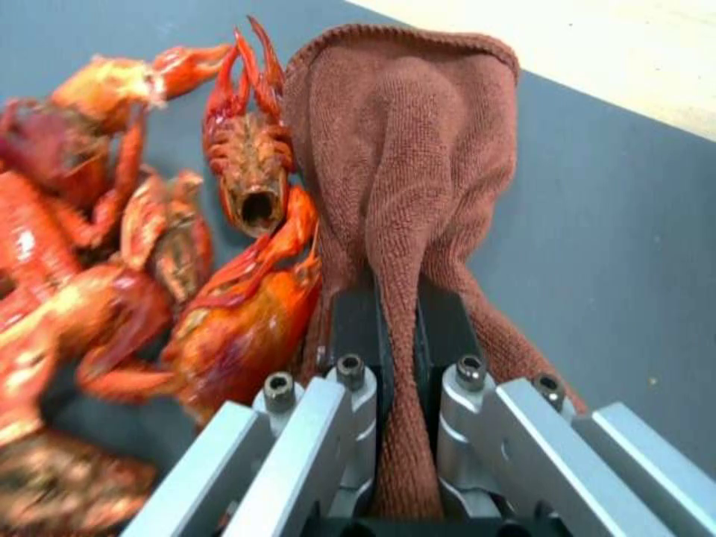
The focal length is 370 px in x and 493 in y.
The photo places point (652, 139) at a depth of 9 in.
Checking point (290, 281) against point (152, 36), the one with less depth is point (290, 281).
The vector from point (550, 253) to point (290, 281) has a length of 5 in.
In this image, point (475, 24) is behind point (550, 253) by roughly 4 in.
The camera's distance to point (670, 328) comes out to 6 in.
